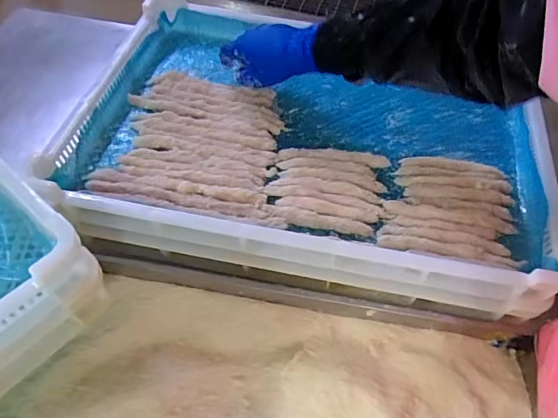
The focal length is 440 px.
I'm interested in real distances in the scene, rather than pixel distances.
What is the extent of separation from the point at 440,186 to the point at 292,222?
187mm

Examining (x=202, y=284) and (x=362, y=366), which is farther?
(x=202, y=284)

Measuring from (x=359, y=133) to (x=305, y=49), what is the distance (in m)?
0.142

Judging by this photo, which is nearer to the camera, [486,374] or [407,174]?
[486,374]

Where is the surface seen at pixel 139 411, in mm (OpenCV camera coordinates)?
(-143, 209, 484)

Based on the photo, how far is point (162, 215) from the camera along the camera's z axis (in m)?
0.477

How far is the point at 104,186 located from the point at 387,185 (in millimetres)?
334

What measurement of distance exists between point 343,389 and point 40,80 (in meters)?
0.740

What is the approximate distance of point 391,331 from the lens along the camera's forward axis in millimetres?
521

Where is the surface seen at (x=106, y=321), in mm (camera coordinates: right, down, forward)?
(-198, 130, 542)

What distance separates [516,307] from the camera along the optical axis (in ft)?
1.509

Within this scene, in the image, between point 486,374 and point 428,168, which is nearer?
point 486,374

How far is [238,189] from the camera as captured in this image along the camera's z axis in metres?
0.522

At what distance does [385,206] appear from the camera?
51.4cm

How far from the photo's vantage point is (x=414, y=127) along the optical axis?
0.595 meters

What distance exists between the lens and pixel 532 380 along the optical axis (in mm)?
483

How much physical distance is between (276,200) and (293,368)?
0.630 ft

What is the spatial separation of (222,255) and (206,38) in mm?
391

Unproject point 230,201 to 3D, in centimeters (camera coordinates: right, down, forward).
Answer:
(-5.4, -1.0, 51.6)

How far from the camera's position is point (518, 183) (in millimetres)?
540

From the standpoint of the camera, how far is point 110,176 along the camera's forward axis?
53.8 centimetres
